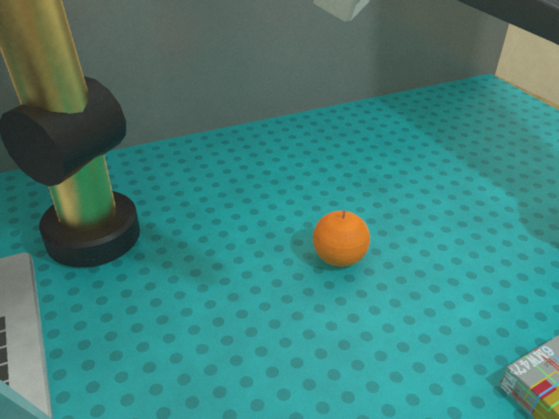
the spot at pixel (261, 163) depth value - 0.72m
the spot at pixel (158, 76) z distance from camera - 0.71m
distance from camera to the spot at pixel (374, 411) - 0.43m
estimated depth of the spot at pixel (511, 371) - 0.43m
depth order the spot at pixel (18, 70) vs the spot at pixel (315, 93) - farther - The spot at pixel (315, 93)
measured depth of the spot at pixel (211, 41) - 0.71m
